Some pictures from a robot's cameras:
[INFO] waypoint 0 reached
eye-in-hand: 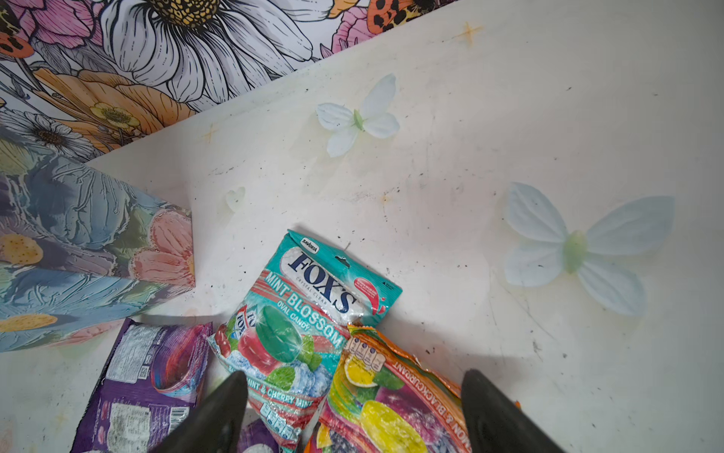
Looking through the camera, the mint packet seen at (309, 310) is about 22.8 cm away.
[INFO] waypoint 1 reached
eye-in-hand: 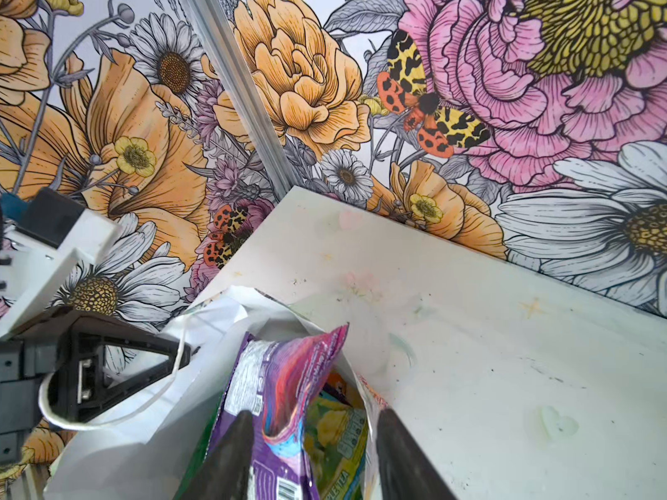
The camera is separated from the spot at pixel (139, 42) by 40.8 cm.
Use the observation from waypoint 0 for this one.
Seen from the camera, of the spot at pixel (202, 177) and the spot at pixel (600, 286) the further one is the spot at pixel (202, 177).
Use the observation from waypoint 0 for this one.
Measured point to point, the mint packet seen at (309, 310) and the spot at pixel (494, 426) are 17.7 cm apart.
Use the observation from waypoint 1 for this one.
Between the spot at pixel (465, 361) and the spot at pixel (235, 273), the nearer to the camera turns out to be the spot at pixel (465, 361).
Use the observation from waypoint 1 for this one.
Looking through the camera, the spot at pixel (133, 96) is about 42.0 cm away.
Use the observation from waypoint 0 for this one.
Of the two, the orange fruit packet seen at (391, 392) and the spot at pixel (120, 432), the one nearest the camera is the orange fruit packet seen at (391, 392).
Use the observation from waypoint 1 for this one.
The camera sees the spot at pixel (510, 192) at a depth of 38.2 cm.
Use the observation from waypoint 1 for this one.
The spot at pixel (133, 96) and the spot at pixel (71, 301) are 32.6 cm apart.
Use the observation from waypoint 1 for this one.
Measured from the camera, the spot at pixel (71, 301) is 43.3 cm away.
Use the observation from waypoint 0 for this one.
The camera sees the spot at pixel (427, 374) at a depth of 18.4 cm.
